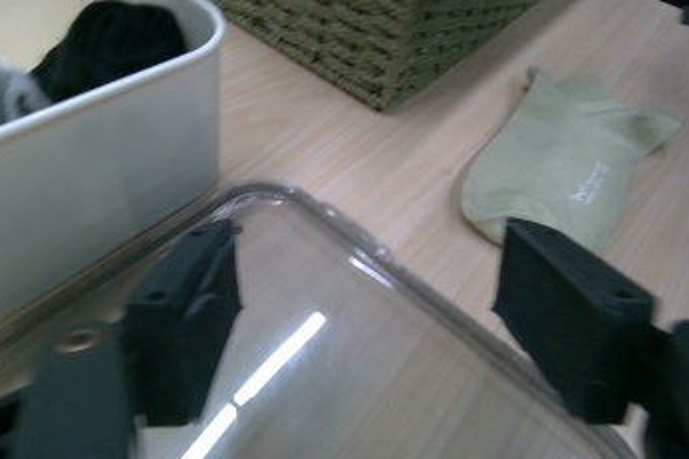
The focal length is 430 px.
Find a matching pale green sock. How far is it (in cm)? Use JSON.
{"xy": [551, 171], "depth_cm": 24.3}
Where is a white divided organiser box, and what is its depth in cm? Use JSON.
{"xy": [30, 197], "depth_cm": 12.5}
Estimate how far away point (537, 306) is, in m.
0.086
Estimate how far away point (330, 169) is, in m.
0.223
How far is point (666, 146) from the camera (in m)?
0.275
